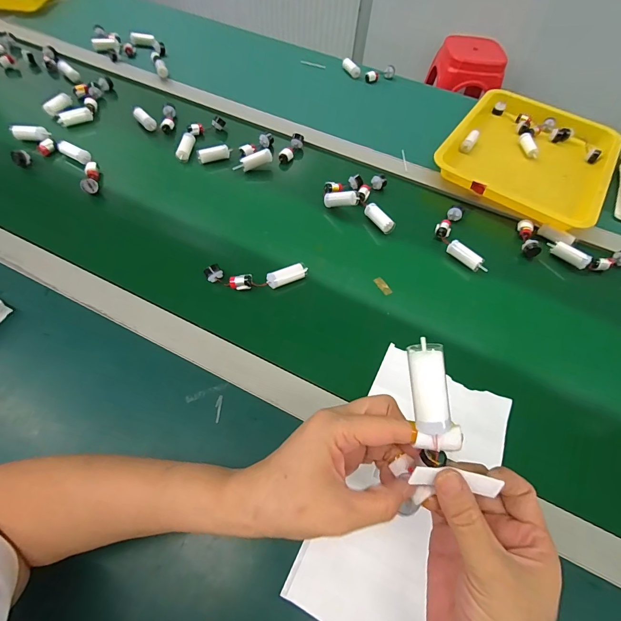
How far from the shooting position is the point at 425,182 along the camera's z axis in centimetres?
59.4

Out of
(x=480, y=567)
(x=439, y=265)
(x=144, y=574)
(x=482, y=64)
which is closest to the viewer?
(x=480, y=567)

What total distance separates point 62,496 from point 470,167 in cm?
70.0

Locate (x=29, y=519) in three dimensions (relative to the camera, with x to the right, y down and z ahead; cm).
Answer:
(-19.1, 14.2, 23.4)

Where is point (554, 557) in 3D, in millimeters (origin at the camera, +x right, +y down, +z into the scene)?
(148, 150, 209)

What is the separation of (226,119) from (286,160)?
0.516 ft

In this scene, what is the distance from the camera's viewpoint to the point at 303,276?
46.3cm

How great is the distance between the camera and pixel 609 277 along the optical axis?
0.513 metres

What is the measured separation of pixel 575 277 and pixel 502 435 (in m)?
0.302

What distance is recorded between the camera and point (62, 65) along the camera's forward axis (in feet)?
2.264

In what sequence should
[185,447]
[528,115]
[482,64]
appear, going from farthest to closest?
[482,64] > [528,115] > [185,447]

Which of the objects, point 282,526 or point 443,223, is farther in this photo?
point 443,223

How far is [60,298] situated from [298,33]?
7.636ft

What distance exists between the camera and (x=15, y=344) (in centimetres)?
40.1

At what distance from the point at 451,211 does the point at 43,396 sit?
1.918 feet

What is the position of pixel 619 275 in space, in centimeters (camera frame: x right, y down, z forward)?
(46.0, -5.3, 51.2)

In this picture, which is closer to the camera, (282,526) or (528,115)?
(282,526)

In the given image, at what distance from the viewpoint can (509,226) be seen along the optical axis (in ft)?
1.832

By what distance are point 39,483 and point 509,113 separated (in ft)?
3.039

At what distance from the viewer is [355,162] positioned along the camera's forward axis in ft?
2.026

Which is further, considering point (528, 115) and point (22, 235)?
point (528, 115)

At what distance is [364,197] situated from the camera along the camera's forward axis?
54.7cm

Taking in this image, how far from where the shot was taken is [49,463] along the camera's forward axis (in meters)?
0.255
